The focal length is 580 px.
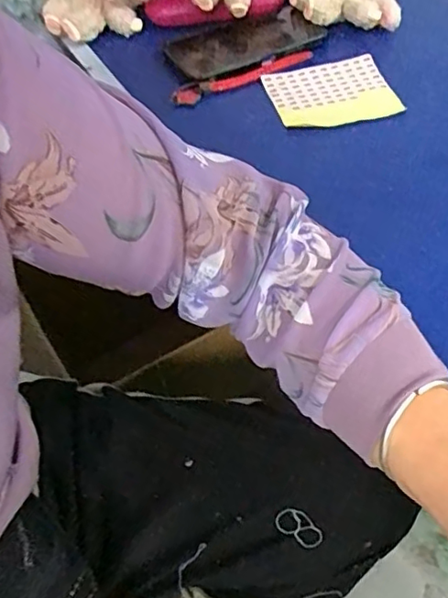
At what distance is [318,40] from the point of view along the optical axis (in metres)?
0.622

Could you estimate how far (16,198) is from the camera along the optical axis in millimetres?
282

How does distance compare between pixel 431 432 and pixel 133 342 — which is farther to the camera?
pixel 133 342

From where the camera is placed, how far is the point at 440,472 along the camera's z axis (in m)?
0.279

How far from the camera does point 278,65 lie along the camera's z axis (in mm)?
605

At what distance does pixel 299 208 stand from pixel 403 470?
17.1 cm

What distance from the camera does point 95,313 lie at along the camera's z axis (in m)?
0.696

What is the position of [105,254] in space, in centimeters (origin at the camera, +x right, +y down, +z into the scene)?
(-5.7, -2.2, 31.5)

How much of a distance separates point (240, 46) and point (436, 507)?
554 mm

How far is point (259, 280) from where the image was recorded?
0.347 meters

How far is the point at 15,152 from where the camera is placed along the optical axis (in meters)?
0.270

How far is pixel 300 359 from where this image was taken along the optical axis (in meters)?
0.335

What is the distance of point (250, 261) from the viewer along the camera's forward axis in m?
0.346

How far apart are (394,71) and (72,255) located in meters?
0.436

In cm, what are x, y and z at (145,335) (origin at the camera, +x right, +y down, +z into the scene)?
(-8.4, 4.4, 70.2)

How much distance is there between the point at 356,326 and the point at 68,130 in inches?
6.80

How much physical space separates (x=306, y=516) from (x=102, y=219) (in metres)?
0.256

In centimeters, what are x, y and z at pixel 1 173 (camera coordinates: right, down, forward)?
(-8.9, -5.2, 27.0)

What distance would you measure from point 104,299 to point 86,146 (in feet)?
1.388
